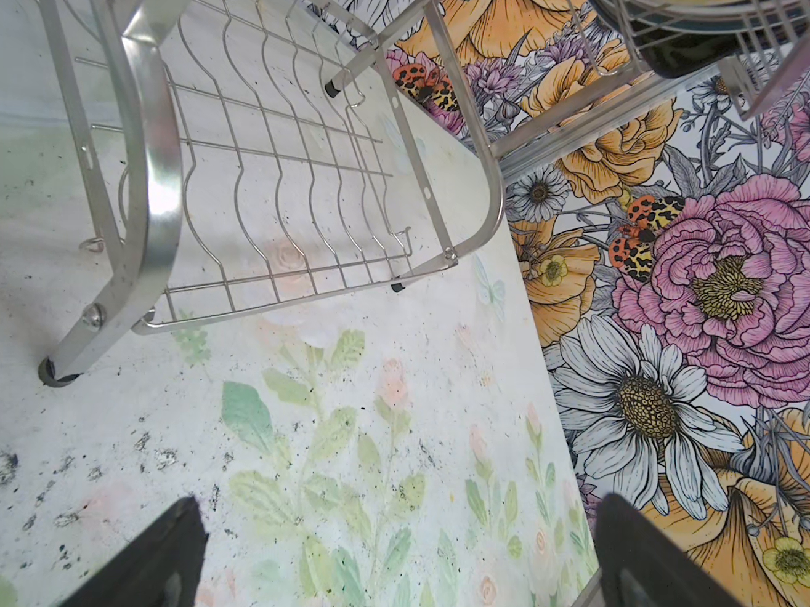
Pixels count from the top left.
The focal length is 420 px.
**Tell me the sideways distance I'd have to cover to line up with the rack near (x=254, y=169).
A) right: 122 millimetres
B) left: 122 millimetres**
B) left: 122 millimetres

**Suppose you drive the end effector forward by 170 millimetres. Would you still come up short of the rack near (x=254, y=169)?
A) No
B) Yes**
B) Yes

